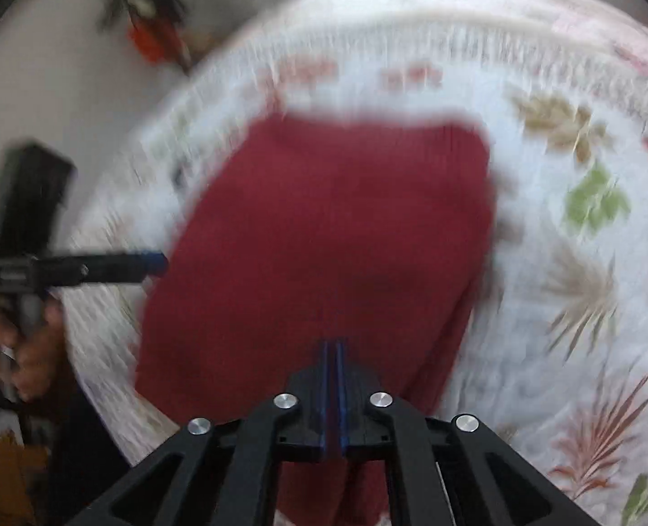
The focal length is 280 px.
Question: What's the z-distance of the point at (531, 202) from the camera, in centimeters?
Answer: Its depth is about 17.7 cm.

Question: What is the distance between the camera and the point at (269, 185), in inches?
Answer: Estimated at 8.1 in.

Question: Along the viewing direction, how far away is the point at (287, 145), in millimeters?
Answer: The camera is 225 mm from the point at (287, 145).

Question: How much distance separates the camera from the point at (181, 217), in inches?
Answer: 12.0 in.

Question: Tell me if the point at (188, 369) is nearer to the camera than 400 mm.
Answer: yes

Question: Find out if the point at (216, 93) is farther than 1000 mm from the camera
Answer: no

